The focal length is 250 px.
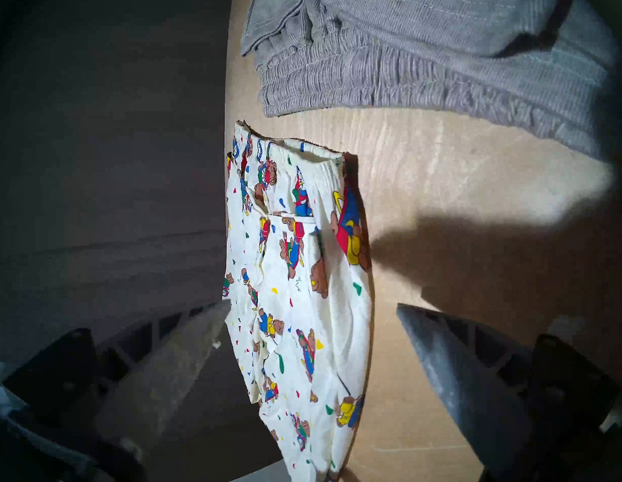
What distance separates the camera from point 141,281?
0.961 meters

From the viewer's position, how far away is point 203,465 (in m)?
1.477

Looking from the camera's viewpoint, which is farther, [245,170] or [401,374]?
[245,170]

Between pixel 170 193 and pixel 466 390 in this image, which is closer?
pixel 466 390

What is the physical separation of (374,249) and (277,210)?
5.03 inches

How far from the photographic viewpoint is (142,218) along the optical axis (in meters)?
0.868

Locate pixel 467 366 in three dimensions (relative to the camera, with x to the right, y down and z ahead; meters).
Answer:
(0.044, 0.036, 0.064)

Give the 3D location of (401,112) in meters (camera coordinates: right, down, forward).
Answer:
(0.047, -0.066, 0.120)

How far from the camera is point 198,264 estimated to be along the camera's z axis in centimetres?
106.0

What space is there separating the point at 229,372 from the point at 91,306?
0.891 meters

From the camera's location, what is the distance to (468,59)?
0.233 feet

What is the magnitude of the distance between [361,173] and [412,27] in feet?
0.271

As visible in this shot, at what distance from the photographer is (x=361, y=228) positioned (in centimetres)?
16.1

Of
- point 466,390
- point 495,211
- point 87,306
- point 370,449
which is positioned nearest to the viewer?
point 466,390

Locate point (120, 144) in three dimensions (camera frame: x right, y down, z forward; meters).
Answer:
(-0.623, -0.314, 0.717)

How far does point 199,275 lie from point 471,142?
3.806 ft

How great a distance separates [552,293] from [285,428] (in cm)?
43.6

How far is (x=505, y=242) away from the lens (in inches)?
3.49

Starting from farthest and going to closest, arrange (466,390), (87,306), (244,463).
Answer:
1. (244,463)
2. (87,306)
3. (466,390)

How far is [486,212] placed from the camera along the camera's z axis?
0.308ft

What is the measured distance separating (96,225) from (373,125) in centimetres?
103.6

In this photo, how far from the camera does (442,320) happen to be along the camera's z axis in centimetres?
8.5

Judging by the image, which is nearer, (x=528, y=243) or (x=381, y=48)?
(x=528, y=243)
